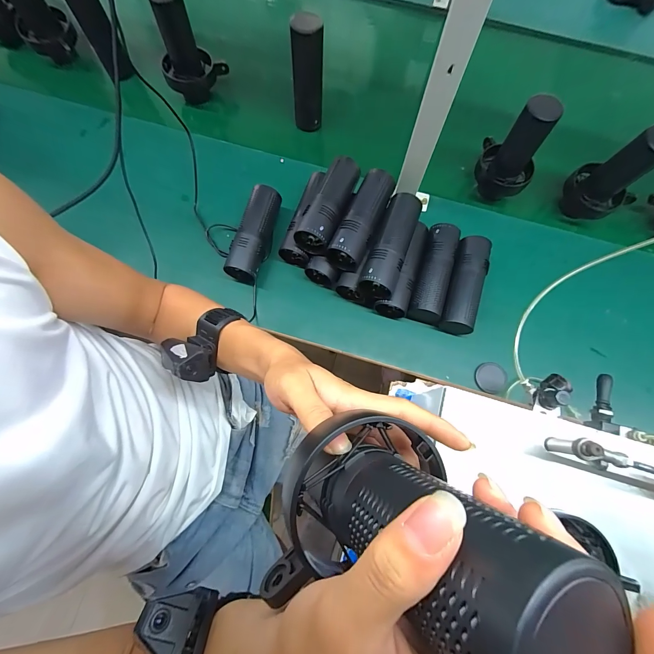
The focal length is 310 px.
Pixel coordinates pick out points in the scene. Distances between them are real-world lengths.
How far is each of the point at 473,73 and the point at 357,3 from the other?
0.339 m

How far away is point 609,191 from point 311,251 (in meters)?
0.520

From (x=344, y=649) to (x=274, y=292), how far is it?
51.0cm

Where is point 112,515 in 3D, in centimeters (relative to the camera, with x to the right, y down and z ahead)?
(-20.8, 18.3, 29.7)

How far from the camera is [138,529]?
322mm

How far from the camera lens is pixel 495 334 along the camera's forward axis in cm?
53.5

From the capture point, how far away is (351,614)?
0.099m

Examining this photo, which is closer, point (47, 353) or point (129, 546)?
point (47, 353)

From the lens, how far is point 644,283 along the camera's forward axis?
0.557m

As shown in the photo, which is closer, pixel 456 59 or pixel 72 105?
pixel 456 59

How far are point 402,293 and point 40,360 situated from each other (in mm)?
440

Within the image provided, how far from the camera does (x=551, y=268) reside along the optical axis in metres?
0.592

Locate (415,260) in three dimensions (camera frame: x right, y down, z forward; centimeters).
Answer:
(15.0, -11.1, 53.5)

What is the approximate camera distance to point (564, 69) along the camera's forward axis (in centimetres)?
80.5

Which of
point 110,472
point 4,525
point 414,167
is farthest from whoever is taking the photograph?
point 414,167

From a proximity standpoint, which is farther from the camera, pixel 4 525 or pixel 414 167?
pixel 414 167

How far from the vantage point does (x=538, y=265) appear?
23.42 inches

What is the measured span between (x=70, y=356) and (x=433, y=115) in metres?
0.505

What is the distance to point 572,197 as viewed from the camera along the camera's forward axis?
61.0 centimetres

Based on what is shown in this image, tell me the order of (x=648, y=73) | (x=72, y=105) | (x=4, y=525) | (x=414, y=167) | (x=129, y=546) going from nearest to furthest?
(x=4, y=525) < (x=129, y=546) < (x=414, y=167) < (x=72, y=105) < (x=648, y=73)

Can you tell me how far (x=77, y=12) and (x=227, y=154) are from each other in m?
0.341

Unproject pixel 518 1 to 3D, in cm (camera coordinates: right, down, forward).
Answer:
(45.3, -76.8, 78.4)

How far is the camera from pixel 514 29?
0.788 m
